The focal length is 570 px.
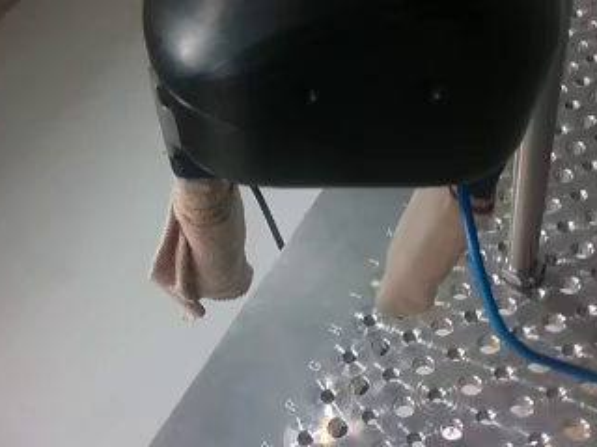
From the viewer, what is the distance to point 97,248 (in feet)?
4.186

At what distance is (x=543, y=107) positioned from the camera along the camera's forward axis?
18.0cm

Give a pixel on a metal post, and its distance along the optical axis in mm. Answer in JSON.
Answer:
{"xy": [532, 196], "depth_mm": 211}

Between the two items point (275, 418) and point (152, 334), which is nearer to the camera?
point (275, 418)

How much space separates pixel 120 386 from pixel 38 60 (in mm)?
1269

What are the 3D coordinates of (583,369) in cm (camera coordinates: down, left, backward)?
(5.6, -10.8, -21.7)

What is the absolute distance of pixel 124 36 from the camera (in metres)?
1.816

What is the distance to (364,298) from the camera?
0.872ft

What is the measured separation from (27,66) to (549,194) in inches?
76.44

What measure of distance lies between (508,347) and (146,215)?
3.808ft

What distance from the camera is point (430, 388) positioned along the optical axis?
232 mm

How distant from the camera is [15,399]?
1.085 metres

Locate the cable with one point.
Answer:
[493,311]

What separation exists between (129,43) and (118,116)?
346 mm

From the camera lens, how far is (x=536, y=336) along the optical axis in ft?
0.772

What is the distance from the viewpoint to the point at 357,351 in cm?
24.9

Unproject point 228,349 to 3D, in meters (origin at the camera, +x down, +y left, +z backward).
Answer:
(0.060, 0.033, -0.265)

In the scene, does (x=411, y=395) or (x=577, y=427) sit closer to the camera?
(x=577, y=427)

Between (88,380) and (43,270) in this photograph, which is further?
(43,270)
